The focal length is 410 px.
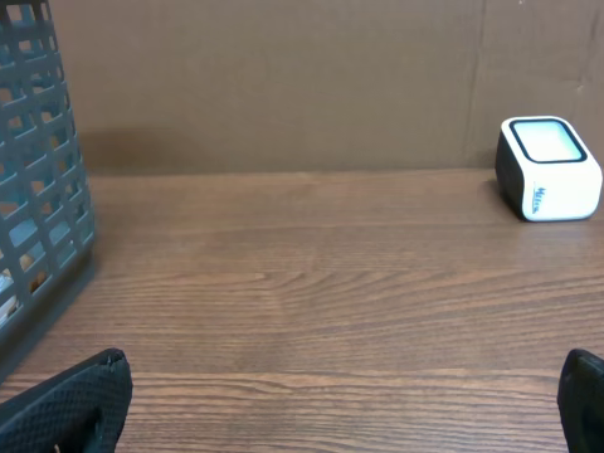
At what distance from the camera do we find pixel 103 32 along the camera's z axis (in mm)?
590

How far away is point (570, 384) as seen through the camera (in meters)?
0.079

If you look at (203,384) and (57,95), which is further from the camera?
(57,95)

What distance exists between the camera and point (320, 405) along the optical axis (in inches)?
10.83

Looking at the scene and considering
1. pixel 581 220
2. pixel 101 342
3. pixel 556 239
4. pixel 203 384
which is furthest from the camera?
pixel 581 220

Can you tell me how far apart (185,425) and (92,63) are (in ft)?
1.800

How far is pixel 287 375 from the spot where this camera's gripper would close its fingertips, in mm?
219

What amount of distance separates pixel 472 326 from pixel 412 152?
1.139ft

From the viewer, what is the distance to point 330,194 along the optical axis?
1.821 feet

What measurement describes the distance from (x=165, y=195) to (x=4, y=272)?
291 millimetres

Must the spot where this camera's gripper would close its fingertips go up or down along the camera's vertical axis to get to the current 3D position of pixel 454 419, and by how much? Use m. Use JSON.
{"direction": "down", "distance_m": 0.091}

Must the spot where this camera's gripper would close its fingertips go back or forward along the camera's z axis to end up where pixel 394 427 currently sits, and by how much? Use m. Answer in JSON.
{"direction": "forward", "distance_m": 0.161}

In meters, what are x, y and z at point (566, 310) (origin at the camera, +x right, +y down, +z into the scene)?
(0.225, 0.071, 0.327)

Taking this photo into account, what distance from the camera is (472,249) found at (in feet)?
1.363

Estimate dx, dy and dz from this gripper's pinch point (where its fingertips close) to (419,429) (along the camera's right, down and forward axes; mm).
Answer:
(68, 95, 157)

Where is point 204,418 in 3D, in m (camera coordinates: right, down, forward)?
(-0.064, 0.128, 0.276)

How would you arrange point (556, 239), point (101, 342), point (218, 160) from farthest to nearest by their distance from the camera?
point (218, 160)
point (556, 239)
point (101, 342)

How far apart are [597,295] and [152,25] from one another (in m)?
0.621

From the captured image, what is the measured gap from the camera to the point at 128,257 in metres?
0.458

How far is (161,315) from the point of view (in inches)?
14.57

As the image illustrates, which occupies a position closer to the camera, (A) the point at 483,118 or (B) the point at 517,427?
(B) the point at 517,427

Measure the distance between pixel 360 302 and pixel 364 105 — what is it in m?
0.334

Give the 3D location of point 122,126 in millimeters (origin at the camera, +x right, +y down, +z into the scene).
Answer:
(-275, -155, 656)

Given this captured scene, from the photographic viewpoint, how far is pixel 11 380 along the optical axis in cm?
31.9

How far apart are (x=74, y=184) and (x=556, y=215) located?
1.653 ft

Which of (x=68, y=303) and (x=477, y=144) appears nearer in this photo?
(x=68, y=303)

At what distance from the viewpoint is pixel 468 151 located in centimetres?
59.5
